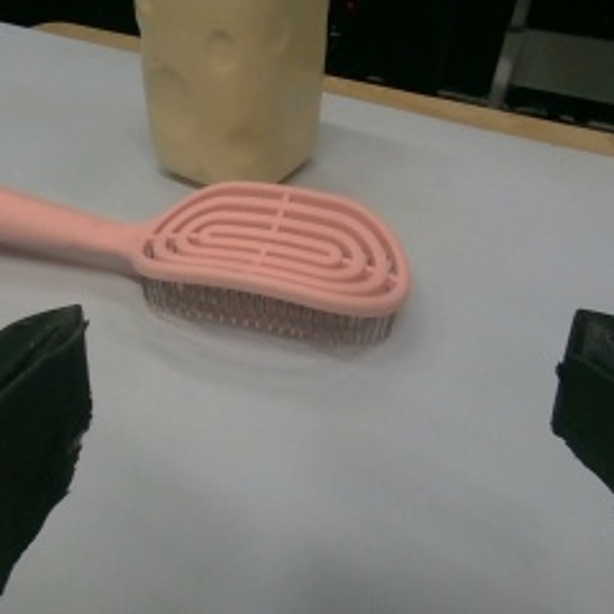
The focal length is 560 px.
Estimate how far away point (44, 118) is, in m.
0.405
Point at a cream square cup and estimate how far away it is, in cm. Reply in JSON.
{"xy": [231, 85], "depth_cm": 27.2}
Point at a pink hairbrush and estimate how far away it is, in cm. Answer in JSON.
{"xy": [236, 249], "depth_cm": 23.1}
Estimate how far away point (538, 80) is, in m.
1.503
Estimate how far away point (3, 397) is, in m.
0.066
